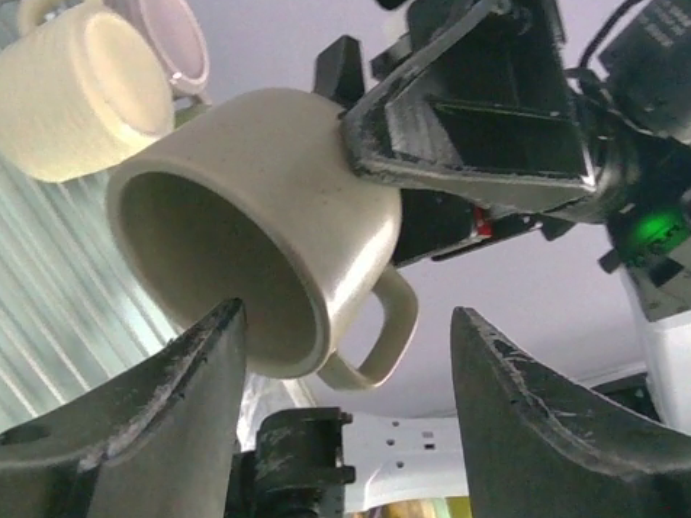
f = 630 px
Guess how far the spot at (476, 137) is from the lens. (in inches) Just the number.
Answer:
6.8
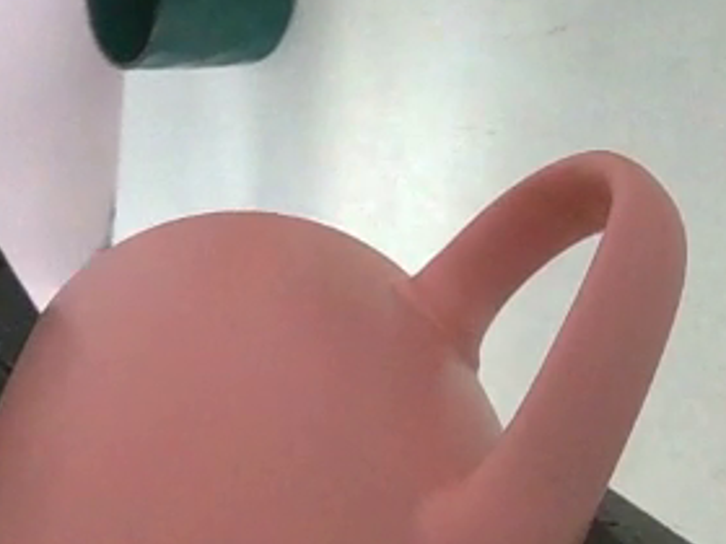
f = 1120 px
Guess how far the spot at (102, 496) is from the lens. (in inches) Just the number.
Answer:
4.3
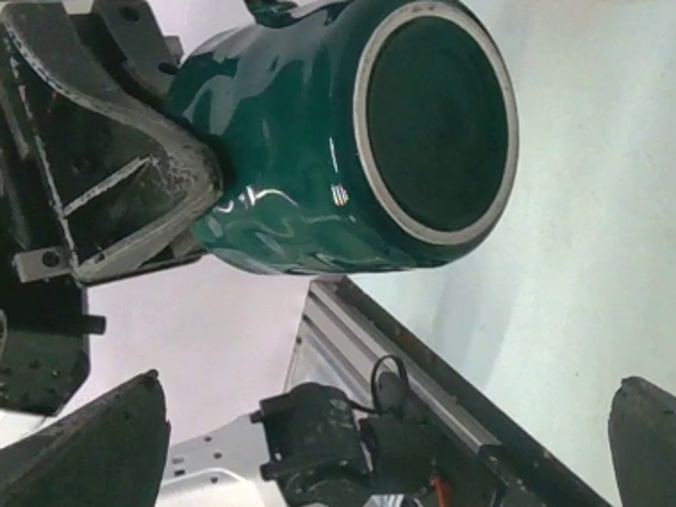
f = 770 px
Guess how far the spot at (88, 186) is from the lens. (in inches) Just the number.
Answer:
10.9
